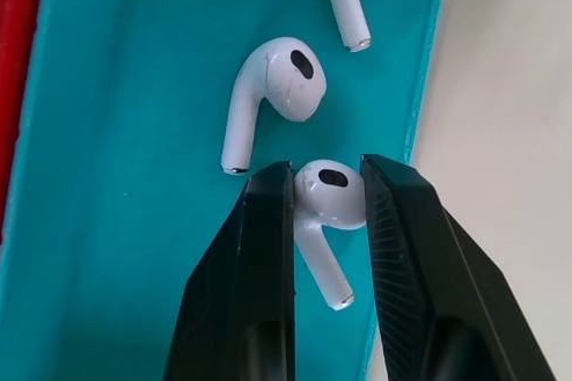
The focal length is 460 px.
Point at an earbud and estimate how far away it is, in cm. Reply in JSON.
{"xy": [328, 188], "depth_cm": 9.5}
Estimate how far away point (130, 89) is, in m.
0.111
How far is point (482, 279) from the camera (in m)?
0.065
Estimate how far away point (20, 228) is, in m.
0.083
